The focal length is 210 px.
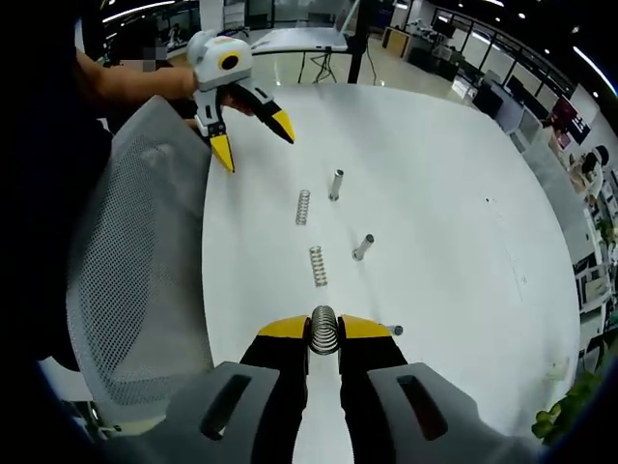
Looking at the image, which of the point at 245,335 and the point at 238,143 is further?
the point at 238,143

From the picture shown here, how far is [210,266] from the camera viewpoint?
0.830ft

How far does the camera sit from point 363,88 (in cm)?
53.0

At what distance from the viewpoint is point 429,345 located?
222mm

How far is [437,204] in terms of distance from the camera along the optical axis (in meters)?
0.335

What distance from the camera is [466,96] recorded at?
3.035 meters

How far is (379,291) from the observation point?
0.839 ft

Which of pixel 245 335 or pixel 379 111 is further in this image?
pixel 379 111

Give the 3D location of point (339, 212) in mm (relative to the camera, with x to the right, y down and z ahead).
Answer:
(34, -27, 308)

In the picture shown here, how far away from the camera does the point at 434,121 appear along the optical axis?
0.489 m

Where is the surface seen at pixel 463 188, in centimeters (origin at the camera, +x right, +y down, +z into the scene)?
(32.5, -9.1, 36.6)

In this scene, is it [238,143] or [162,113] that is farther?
[238,143]

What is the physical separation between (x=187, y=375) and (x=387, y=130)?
1.913ft

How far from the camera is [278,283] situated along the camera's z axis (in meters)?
0.252

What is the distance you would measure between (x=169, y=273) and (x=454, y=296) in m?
0.425

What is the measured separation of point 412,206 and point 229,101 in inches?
13.46

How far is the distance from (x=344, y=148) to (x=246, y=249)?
0.861 ft

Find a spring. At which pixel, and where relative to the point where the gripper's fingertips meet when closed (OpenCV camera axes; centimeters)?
[325,332], offset (0.1, -0.5, -2.1)
